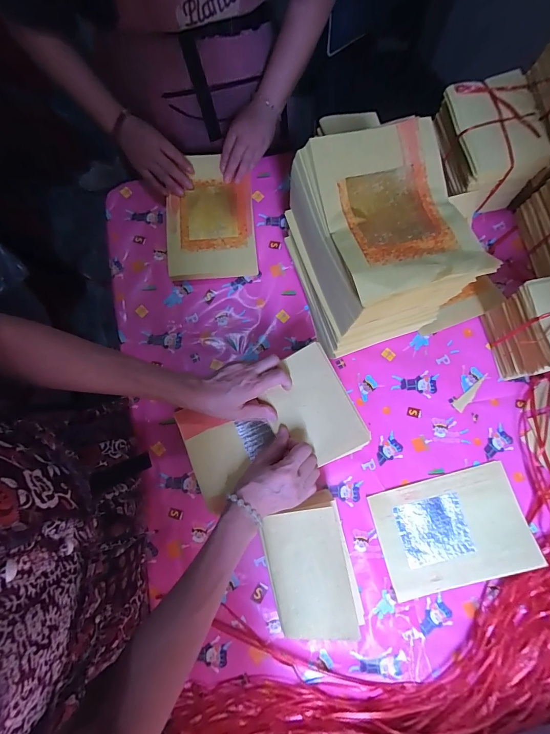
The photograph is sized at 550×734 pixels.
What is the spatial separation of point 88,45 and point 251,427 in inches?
28.26

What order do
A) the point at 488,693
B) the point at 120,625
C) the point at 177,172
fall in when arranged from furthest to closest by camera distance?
the point at 177,172 → the point at 488,693 → the point at 120,625

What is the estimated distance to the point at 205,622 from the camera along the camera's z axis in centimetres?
35.4

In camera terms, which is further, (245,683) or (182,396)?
(245,683)

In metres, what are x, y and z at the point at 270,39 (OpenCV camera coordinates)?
(-0.008, -0.603, 0.643)

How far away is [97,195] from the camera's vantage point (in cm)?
154.5

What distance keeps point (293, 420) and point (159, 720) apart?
327mm

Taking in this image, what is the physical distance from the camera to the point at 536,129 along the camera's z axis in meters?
0.540

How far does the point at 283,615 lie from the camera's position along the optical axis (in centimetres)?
47.7

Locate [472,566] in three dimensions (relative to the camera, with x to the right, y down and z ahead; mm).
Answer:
(304, 307, 537)

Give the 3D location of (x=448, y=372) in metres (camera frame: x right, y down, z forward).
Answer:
(0.299, 0.010, 0.602)

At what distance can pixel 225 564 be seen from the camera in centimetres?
39.5

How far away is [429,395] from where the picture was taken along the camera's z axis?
598 millimetres

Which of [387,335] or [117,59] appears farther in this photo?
[117,59]

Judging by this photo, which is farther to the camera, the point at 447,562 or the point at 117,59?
the point at 117,59

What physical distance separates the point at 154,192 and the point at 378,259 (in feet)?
1.560

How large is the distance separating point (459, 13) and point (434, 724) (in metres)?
2.121

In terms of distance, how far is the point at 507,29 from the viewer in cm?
141.2

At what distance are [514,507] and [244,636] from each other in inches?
18.42

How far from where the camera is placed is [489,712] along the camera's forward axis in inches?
18.74

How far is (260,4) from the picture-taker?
1.826ft

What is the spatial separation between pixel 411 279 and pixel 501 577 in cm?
49.0

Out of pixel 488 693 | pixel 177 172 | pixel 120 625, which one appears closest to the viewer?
pixel 120 625
